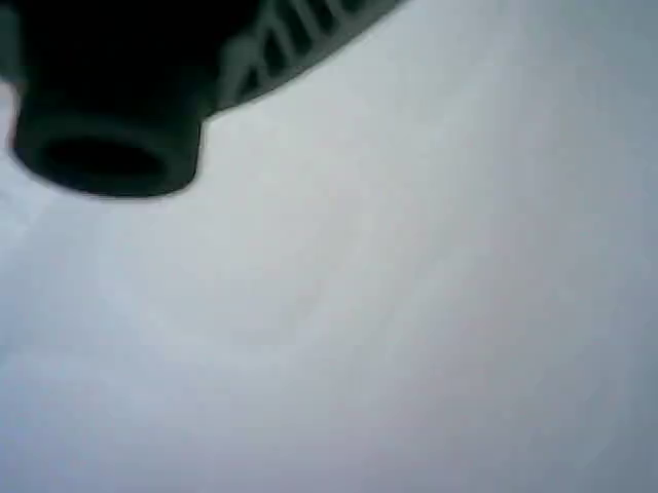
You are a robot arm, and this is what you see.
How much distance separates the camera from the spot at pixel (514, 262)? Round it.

Close to 26 centimeters.

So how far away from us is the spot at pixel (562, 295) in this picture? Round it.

26 centimeters, roughly.

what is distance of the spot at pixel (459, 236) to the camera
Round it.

26 centimeters or so.

